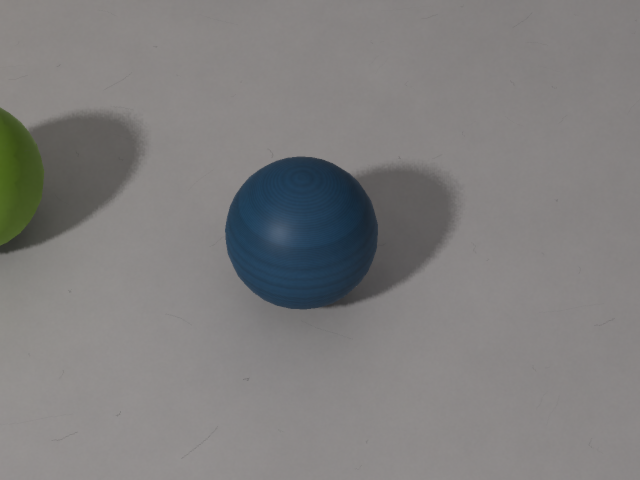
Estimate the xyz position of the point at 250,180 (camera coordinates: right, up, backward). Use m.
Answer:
(-0.025, 0.022, -0.395)

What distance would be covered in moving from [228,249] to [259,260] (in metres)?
0.020

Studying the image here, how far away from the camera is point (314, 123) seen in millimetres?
491

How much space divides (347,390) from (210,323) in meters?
0.059

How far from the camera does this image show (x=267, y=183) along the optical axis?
1.266ft

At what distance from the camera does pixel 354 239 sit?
15.11 inches

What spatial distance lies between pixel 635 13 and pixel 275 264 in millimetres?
276

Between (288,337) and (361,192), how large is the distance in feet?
0.201

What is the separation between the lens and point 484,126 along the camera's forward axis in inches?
19.35

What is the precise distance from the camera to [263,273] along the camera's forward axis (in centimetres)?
38.4

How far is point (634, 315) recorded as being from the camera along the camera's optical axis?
417 millimetres

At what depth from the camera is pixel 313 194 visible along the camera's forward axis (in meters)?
0.380

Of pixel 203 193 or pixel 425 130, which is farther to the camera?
pixel 425 130

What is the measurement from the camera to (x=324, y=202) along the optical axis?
0.380 metres

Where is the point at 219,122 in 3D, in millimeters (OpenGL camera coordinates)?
(-45, 53, -490)

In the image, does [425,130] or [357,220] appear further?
[425,130]

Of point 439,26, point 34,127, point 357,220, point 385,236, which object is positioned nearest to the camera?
point 357,220

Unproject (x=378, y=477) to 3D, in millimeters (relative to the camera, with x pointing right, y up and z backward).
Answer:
(20, -80, -367)

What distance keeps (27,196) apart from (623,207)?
24.3 centimetres

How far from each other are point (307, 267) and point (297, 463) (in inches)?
2.64

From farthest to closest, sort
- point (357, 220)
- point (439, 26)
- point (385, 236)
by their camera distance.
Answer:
1. point (439, 26)
2. point (385, 236)
3. point (357, 220)

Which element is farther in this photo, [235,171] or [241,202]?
[235,171]

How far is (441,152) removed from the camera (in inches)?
18.86
